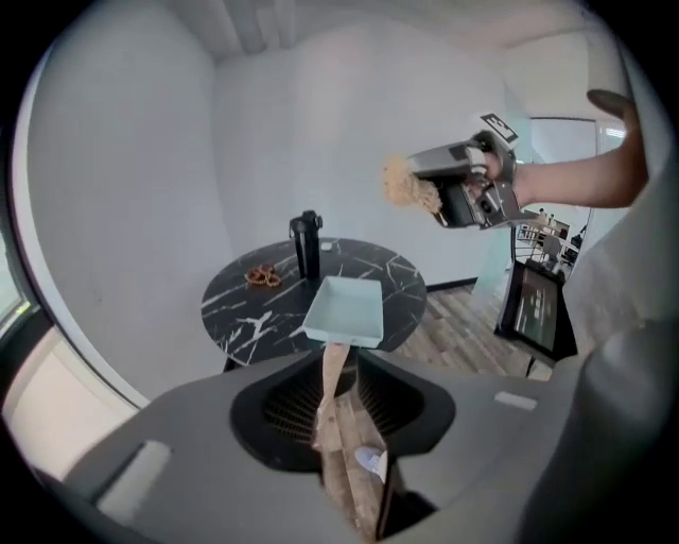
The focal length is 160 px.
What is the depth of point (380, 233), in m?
1.179
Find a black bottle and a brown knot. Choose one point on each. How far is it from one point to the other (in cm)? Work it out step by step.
Black bottle: at (306, 244), depth ≈ 47.9 cm
Brown knot: at (262, 276), depth ≈ 53.6 cm
Difference in the image plane ≈ 19.9 cm
Depth difference = 53.6 - 47.9 = 5.7 cm
Total distance = √(difference in the image plane² + depth difference²) = √(19.9² + 5.7²) = 20.7 cm
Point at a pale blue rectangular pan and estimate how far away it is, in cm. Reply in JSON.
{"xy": [345, 311], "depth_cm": 39.1}
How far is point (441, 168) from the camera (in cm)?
13.5
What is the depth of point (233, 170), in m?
0.843
